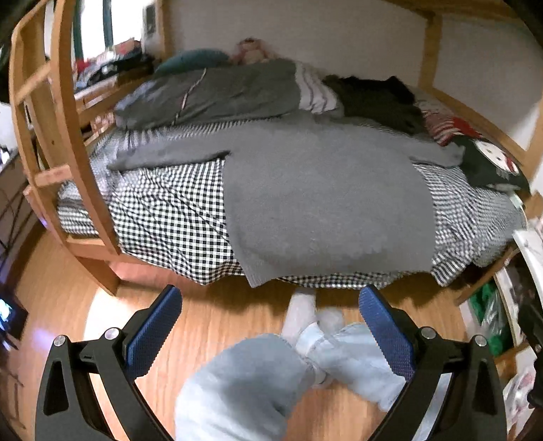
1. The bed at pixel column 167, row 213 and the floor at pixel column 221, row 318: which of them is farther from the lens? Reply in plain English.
The floor, by depth.
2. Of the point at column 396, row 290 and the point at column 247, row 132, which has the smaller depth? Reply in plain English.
The point at column 247, row 132, by the look of it.
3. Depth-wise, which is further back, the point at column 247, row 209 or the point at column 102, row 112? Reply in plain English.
The farther one is the point at column 102, row 112.
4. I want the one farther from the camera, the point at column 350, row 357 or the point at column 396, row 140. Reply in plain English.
My answer is the point at column 396, row 140.
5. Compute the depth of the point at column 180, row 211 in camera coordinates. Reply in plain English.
Roughly 47.5 cm from the viewpoint.
